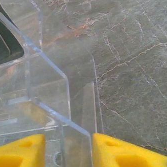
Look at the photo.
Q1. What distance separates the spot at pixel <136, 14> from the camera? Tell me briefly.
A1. 13.9 centimeters, roughly.

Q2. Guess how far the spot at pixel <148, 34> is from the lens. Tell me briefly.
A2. 13.1 centimeters from the camera.

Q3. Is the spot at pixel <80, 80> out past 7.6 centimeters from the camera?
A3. yes

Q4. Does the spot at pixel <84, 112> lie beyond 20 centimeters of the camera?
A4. no

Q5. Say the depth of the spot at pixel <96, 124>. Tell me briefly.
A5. About 12.9 centimeters from the camera.

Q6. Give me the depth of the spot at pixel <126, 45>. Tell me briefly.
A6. Roughly 13.5 centimeters from the viewpoint.

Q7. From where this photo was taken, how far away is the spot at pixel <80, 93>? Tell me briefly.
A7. Depth: 13.7 centimeters.

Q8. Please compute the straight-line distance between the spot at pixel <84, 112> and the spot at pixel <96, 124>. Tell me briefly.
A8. Somewhere around 1.1 centimeters.

